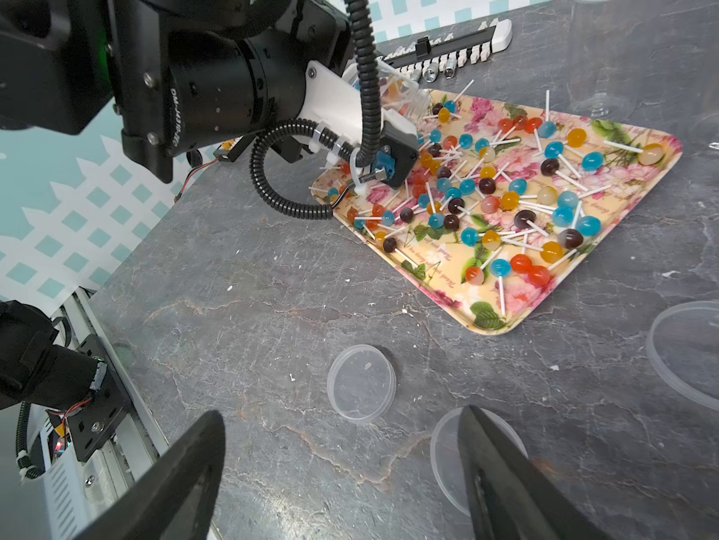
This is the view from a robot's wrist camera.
- Could you estimate how far the floral tray at [485, 314] is from the camera?
- 24.2cm
- Say whether the grey desk at [240, 303] sits closer to the lens than the surface at [492, 42] does. Write 1 for yes and 0 for no.
- 1
- Depth check: is the surface at [476, 390] in front of the surface at [229, 62] from the camera's point of view? Write 1 for yes and 0 for no.
- 0
